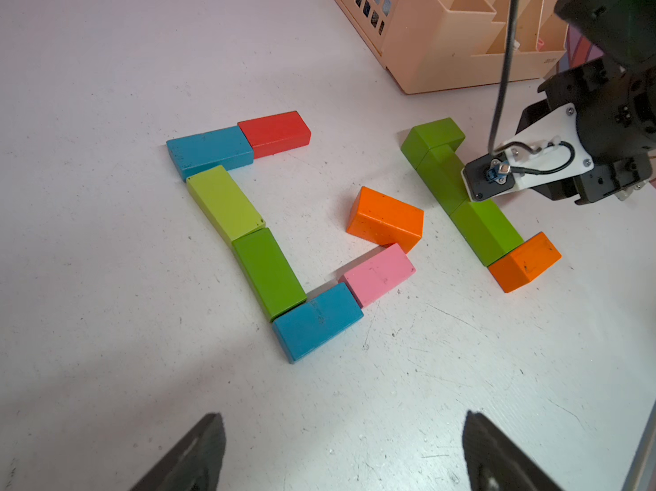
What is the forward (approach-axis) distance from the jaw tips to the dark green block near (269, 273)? 12.4 centimetres forward.
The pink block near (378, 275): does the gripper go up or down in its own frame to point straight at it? To aim directly at the pink block near (378, 275), the end effector must shift, in its own frame, down.
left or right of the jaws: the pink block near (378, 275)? Hmm, right.
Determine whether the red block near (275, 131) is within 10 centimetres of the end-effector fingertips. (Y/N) N
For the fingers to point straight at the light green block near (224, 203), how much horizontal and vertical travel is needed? Move the gripper 8.8 centimetres left and 2.4 centimetres up.
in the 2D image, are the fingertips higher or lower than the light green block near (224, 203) In the 2D image, the fingertips appear lower than the light green block near (224, 203).
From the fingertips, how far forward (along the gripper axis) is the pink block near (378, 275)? I'd say 14.4 centimetres.
